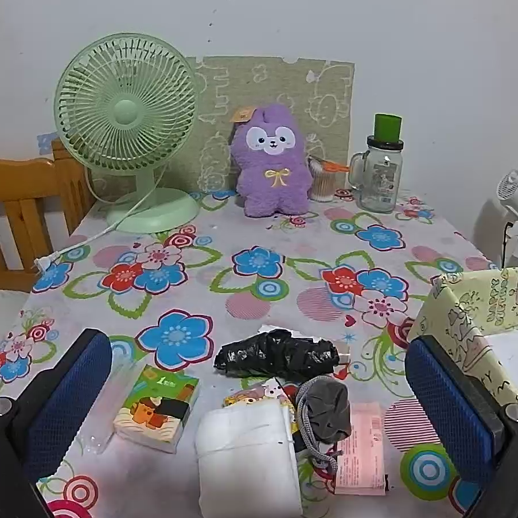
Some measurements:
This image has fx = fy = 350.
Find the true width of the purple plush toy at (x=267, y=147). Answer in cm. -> 12.3 cm
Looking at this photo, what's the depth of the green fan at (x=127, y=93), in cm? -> 43.9 cm
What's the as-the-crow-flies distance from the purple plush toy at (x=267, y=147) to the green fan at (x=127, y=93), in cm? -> 27.9 cm
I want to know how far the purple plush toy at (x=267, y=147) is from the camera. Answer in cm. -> 63.1 cm
